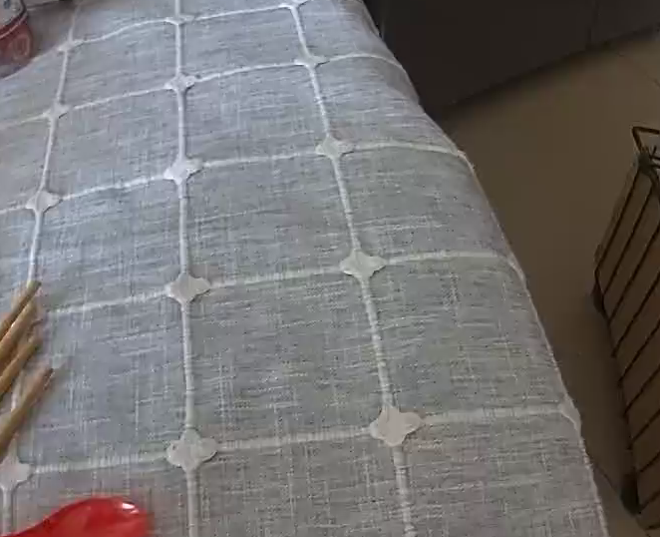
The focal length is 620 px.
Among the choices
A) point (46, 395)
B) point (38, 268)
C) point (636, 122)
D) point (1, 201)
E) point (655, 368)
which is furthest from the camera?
point (636, 122)

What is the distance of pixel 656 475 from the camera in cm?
42.4

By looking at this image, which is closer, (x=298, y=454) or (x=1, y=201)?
(x=298, y=454)

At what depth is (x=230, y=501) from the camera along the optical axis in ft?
0.626

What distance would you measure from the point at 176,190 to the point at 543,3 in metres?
0.604

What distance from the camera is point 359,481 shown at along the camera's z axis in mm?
194

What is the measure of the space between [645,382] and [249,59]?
381 millimetres

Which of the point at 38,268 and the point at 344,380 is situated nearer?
the point at 344,380

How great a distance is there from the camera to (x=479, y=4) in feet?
2.012

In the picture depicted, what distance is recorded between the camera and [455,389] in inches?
8.38

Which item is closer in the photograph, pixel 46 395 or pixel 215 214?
pixel 46 395

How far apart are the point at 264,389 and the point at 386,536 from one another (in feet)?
0.223

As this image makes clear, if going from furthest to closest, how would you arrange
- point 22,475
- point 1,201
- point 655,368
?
point 655,368 → point 1,201 → point 22,475

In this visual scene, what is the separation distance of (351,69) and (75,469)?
237 millimetres

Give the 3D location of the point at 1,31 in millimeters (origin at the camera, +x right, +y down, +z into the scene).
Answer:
(-190, -159, 323)

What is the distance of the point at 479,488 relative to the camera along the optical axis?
0.191m

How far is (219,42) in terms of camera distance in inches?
13.51

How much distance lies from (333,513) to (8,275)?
0.585 feet

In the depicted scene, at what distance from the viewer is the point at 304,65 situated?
0.322m

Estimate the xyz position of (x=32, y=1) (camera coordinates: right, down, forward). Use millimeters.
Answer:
(-191, -198, 364)

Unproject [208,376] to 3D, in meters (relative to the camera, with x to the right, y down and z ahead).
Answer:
(-0.044, 0.039, 0.219)

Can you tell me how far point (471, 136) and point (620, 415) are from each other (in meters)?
0.370

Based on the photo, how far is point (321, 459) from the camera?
200 mm
